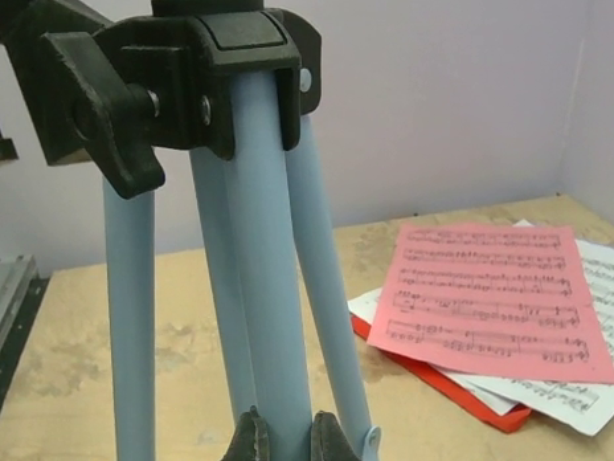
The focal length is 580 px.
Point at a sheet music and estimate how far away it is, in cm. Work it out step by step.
Location: (483, 305)
Edges: (383, 293), (592, 306)
Apparent size = sqrt((592 - 383)^2 + (306 - 293)^2) = 209 px
Real size ≈ 20.7 cm
Depth = focal length * real size / apparent size = 580 * 20.7 / 209 = 57.4 cm
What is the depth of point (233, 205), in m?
0.121
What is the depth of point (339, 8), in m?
0.658
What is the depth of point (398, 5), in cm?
66.8
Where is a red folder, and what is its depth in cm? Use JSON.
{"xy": [421, 368], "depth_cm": 51.0}
